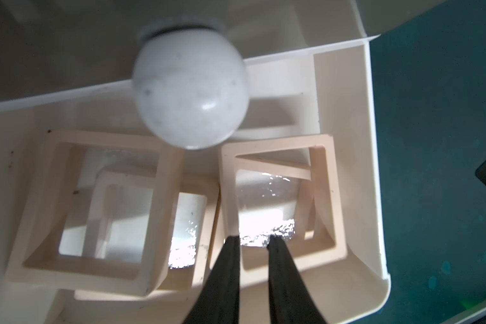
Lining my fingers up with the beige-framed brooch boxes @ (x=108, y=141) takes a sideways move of 0.08 m to the left.
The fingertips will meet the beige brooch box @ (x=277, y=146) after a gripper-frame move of 0.01 m to the right, 0.02 m up and 0.04 m forward.
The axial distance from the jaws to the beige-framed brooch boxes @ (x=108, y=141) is 0.04 m.
